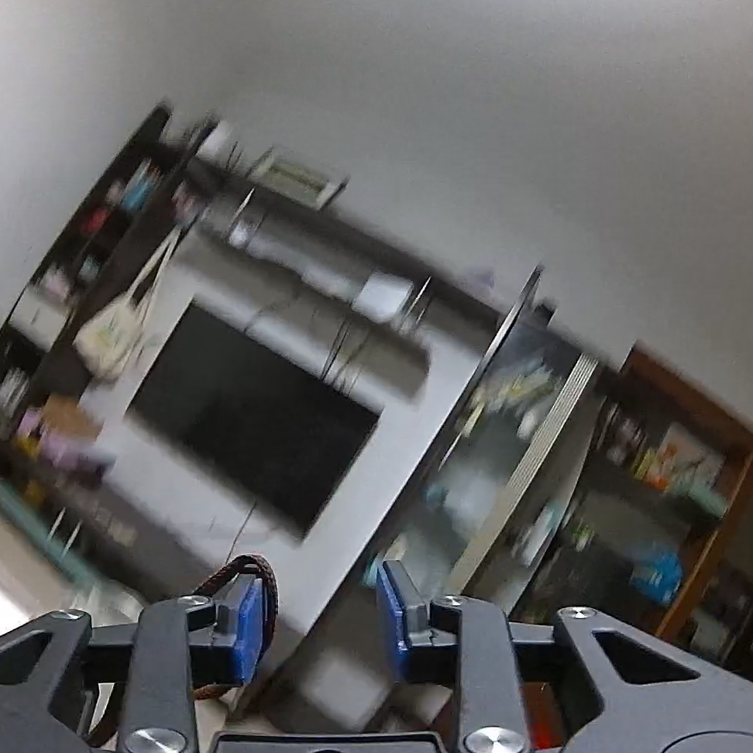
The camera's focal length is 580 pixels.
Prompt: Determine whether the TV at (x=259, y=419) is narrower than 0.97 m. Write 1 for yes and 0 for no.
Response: 1

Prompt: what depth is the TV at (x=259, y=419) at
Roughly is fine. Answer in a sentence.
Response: In this image, the depth of the TV at (x=259, y=419) is roughly 249 cm.

